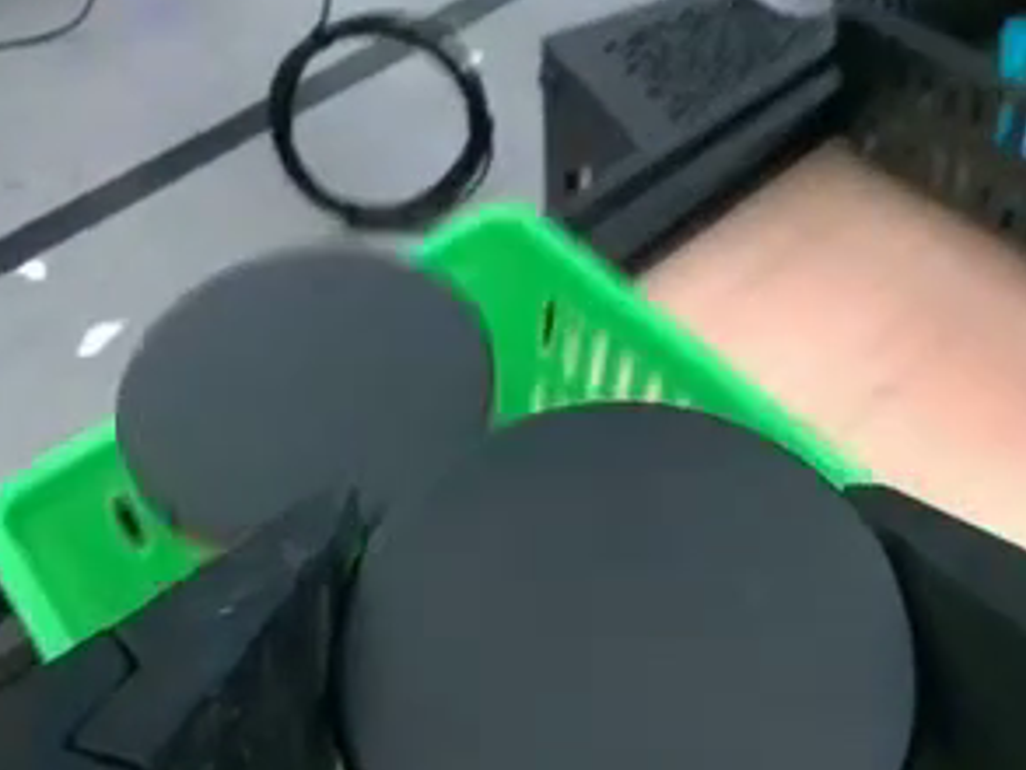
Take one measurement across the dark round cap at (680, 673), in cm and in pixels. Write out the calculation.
Actual span ≈ 4.2 cm
Edges: (341, 673), (912, 673)
Span in the image = 912 - 341 = 571 px
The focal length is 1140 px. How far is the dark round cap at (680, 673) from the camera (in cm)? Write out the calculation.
Distance from the camera = focal length · actual span / span in the image = 1140 · 4.2 / 571 = 8.4 cm
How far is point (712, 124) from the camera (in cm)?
29.3
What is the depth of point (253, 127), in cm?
168.1
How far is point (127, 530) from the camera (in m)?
0.185
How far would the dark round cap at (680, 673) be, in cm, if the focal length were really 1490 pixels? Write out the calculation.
Distance from the camera = focal length · actual span / span in the image = 1490 · 4.2 / 571 = 11.0 cm
